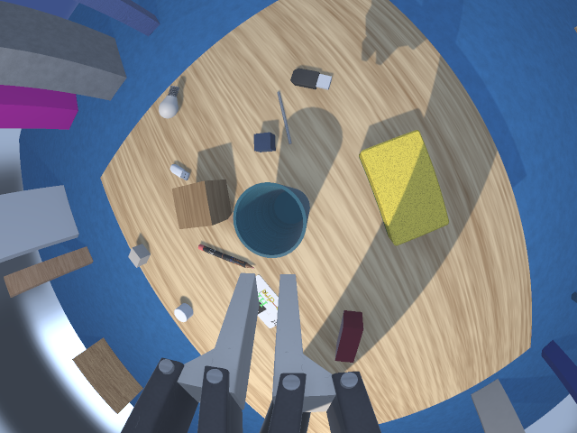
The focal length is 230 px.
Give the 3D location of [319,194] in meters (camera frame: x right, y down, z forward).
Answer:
(0.040, -0.028, 0.286)

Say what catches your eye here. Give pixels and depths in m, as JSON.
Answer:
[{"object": "card", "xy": [267, 303], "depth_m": 0.332}, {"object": "cube", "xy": [264, 142], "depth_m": 0.268}, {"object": "block", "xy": [202, 204], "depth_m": 0.265}, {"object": "pen", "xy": [224, 256], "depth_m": 0.326}, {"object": "cup", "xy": [271, 218], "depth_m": 0.284}, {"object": "sponge", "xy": [405, 187], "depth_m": 0.222}]

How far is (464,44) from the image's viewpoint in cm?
66.8

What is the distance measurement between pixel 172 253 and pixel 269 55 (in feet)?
1.165

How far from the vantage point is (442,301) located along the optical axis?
0.268 m

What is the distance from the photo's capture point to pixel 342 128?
0.866ft

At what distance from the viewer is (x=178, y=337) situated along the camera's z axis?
1423 mm

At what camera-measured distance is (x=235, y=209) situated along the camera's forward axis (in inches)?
8.30

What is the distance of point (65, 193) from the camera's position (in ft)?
5.129

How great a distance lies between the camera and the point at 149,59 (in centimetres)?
108.2

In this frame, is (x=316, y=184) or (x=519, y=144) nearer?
(x=316, y=184)

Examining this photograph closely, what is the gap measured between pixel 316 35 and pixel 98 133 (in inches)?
76.31

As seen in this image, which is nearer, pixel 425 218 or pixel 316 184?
pixel 425 218

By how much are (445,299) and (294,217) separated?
10.23 inches

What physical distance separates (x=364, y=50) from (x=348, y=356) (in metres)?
0.422

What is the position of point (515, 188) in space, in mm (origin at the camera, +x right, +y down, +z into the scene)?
(1162, -146, 742)

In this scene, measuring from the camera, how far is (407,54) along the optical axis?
22.1cm

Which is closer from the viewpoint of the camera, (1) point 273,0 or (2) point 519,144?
(2) point 519,144
